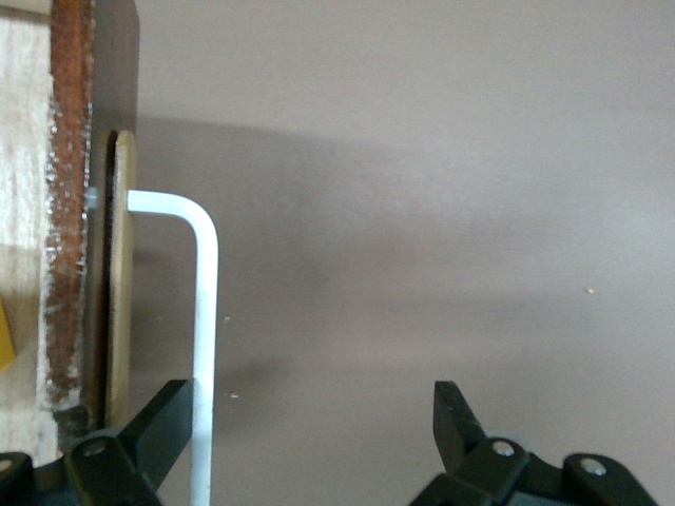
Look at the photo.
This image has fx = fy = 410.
[request] Going by the picture from the wrist, should the gripper shift up or shift down to point at the yellow block located at column 5, row 339?
[reply] Up
[request] Test item: indicate whether the yellow block located at column 5, row 339 is located left or right of the gripper.
[reply] Left
[request] Say the depth of the yellow block located at column 5, row 339. Round it.
[reply] 0.17 m
